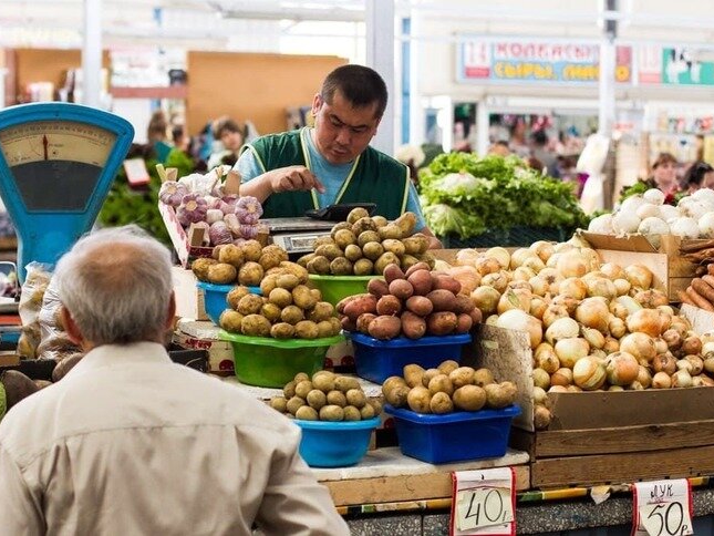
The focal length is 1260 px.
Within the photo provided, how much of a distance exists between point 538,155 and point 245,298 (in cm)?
1325

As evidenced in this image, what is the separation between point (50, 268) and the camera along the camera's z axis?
3814 mm

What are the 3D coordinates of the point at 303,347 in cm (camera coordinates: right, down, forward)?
(-14, 21, 331)

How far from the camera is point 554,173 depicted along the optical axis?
52.9ft

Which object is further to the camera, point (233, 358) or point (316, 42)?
point (316, 42)

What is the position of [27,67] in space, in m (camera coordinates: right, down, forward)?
(-2.83, -1.72, 10.74)

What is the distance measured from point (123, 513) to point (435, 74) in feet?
50.1

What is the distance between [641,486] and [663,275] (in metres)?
0.96

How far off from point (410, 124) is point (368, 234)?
42.3 ft

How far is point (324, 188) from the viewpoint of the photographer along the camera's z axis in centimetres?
443

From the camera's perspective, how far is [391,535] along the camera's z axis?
315 cm

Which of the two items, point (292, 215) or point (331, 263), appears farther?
point (292, 215)

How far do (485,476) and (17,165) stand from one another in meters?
1.73

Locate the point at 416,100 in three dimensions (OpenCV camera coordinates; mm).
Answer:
(770, -2162, 16274)

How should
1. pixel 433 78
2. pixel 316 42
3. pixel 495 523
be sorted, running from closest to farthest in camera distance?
pixel 495 523, pixel 433 78, pixel 316 42

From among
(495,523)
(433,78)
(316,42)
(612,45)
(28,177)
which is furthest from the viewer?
(316,42)

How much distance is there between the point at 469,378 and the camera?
323 centimetres

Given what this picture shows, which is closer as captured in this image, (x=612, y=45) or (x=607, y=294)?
(x=607, y=294)

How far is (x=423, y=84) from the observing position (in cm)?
1676

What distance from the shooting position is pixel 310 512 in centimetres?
201

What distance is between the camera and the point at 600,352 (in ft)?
11.9

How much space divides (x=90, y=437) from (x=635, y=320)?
223cm

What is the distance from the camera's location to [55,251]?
390cm
